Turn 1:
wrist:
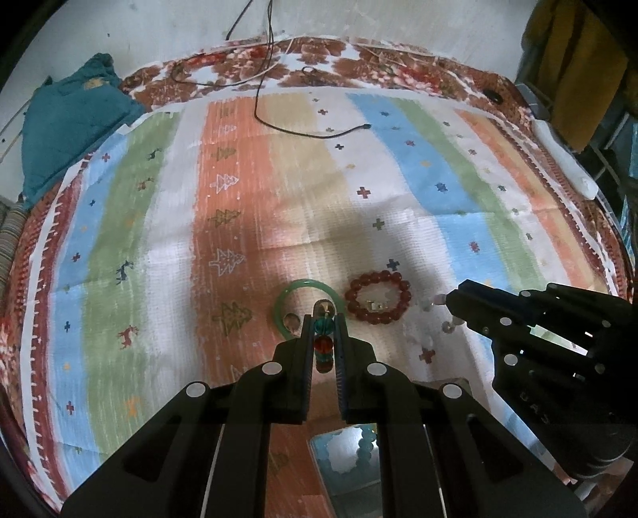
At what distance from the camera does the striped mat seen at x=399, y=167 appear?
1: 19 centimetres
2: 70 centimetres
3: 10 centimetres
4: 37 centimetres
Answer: 4
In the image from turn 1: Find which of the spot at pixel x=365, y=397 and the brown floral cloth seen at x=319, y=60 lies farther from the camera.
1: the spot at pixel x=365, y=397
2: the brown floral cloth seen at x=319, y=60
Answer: 2
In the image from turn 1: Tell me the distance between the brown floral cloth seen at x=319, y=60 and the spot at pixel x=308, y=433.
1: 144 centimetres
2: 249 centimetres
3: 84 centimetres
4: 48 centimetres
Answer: 3
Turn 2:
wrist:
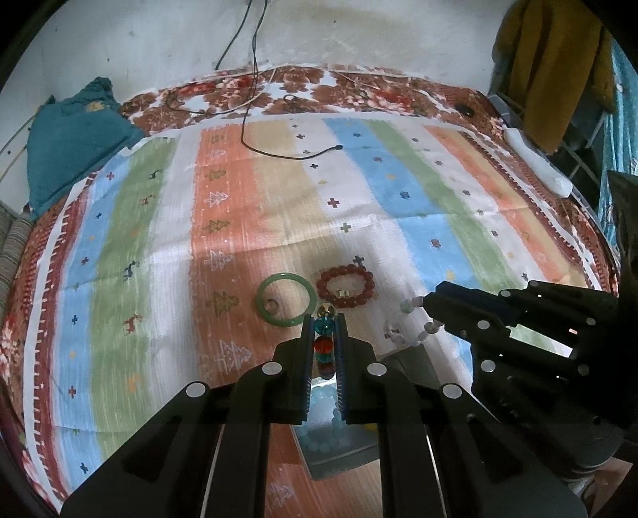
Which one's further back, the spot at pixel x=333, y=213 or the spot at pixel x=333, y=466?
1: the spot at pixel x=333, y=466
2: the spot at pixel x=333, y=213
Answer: 2
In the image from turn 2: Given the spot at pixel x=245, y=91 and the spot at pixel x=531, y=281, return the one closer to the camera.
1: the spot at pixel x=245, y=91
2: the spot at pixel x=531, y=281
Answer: 2
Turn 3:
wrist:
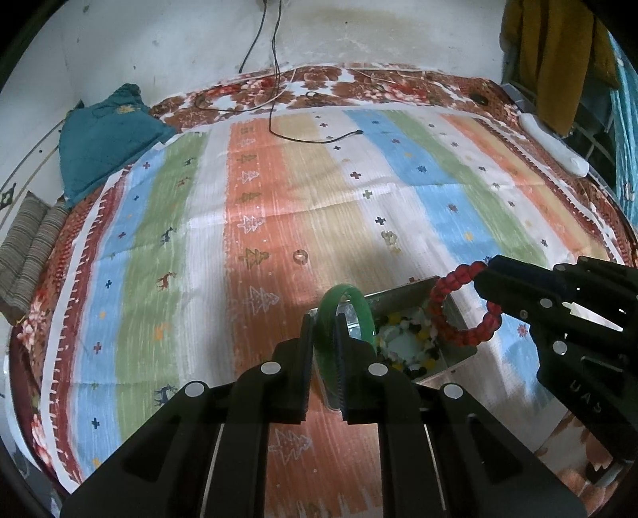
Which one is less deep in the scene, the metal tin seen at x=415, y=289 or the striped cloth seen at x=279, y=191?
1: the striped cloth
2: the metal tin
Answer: 2
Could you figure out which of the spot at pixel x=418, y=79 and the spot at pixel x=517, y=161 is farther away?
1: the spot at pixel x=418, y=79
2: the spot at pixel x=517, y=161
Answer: 1
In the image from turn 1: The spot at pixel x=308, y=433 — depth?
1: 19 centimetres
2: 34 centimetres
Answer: 1
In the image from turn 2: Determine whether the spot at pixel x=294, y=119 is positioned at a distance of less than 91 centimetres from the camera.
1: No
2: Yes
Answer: 2
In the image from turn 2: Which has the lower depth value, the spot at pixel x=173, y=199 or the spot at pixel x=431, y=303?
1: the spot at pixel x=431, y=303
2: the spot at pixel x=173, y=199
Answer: 1
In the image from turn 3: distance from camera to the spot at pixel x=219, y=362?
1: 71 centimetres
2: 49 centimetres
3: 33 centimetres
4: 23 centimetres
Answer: 4
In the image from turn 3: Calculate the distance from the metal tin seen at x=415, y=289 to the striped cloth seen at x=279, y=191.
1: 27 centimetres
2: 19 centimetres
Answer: 1
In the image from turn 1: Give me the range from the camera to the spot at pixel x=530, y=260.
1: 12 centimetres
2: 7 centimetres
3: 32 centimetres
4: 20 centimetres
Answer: 3
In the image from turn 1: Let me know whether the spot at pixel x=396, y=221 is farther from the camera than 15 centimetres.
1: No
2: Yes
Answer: 2
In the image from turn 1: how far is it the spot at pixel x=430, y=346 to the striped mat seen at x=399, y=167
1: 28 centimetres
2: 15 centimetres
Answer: 1
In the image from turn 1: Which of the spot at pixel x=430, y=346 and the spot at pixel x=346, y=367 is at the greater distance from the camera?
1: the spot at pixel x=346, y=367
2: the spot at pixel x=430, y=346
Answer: 2
